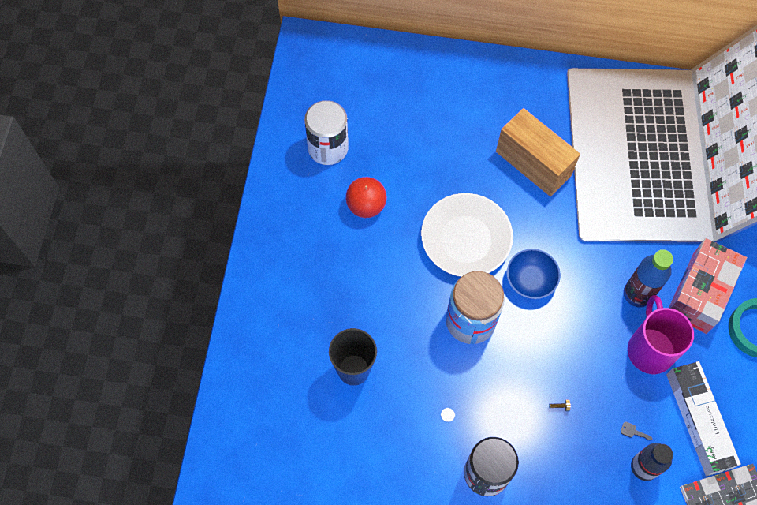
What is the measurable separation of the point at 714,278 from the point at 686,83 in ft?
1.379

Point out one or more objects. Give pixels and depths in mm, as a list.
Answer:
- box (707,284): 1647 mm
- block (537,151): 1724 mm

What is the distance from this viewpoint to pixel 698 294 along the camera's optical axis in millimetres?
1640

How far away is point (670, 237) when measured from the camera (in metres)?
1.742

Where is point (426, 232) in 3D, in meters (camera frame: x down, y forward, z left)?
(-0.035, 1.732, -0.083)

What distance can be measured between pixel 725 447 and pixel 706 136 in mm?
573

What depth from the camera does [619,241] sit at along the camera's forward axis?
1745mm

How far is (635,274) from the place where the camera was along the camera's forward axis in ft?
5.377

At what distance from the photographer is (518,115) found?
5.747 feet

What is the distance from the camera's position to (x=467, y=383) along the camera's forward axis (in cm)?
164.9

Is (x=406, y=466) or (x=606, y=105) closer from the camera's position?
(x=406, y=466)

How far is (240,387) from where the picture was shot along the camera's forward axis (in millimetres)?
1642

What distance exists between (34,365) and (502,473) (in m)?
1.322

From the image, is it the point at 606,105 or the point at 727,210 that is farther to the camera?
the point at 606,105

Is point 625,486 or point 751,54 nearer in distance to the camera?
point 625,486

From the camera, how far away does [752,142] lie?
1.701 meters

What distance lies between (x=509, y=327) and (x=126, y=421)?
3.423 ft

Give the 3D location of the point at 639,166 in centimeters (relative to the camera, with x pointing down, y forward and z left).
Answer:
(-15.7, 179.6, -47.3)
